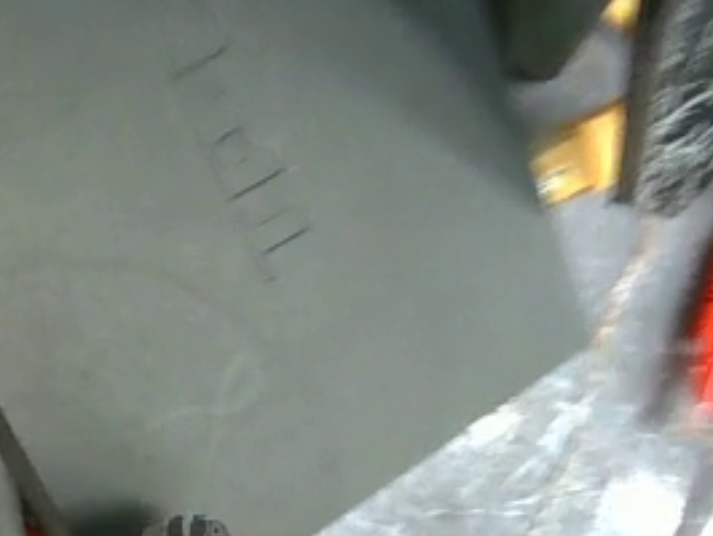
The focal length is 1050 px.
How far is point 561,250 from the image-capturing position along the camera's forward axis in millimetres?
189

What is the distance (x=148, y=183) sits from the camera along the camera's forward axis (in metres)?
0.148

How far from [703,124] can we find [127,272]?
90mm

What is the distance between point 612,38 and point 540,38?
29 mm

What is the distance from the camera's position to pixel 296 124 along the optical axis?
16.1 centimetres

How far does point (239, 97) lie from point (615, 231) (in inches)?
4.02

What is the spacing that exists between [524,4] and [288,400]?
8.6 centimetres

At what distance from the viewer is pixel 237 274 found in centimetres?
15.5

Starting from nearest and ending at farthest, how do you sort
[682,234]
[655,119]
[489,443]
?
1. [655,119]
2. [489,443]
3. [682,234]

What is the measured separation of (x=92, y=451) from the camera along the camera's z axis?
5.66 inches

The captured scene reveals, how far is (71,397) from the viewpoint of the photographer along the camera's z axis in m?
0.142

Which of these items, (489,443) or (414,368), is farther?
(489,443)

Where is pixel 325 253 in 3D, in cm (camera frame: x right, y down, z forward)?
(-0.5, -0.2, 16.3)

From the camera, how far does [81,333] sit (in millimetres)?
143

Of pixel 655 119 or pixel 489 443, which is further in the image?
pixel 489 443

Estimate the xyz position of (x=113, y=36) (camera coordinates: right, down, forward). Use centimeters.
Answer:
(-3.3, -3.2, 14.6)

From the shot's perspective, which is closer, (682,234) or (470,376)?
(470,376)

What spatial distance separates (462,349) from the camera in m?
0.177

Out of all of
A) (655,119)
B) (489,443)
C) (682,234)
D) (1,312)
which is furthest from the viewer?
(682,234)

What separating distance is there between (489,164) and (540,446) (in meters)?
0.069

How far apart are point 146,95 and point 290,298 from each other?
1.44 inches

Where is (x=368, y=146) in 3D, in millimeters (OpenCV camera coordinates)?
(1, -18, 168)

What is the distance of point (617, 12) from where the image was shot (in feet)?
0.749
